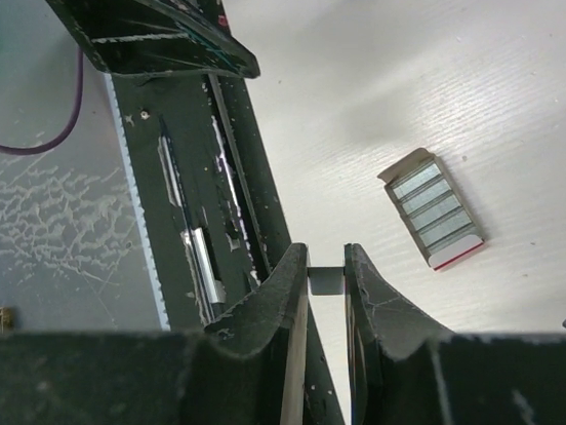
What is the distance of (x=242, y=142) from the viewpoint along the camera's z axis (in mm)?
396

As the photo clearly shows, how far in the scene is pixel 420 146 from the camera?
0.303 meters

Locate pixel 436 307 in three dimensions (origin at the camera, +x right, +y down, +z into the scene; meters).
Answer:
(0.106, 0.065, 0.298)

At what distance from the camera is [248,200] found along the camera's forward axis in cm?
39.5

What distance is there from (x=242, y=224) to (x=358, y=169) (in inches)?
4.59

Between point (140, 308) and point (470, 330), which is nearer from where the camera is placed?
point (470, 330)

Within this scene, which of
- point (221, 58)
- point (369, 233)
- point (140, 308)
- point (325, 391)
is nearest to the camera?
point (221, 58)

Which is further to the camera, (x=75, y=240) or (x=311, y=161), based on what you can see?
(x=75, y=240)

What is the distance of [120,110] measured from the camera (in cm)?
47.4

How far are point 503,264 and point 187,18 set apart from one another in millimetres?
232

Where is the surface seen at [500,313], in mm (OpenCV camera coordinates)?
(141, 65, 274)

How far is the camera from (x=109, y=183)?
19.12 inches

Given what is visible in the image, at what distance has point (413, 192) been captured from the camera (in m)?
0.304

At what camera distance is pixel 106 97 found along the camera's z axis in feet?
1.612

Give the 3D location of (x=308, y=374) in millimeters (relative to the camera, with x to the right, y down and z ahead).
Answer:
(21, 131, 362)

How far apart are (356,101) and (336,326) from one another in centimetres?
17.4

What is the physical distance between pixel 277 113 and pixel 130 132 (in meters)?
0.176

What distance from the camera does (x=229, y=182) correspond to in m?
0.399

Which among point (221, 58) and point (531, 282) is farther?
point (531, 282)

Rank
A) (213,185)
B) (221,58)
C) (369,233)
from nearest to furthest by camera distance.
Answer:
(221,58)
(369,233)
(213,185)

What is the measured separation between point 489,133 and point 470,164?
0.077 ft

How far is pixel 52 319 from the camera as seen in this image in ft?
1.779

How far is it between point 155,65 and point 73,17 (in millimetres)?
41
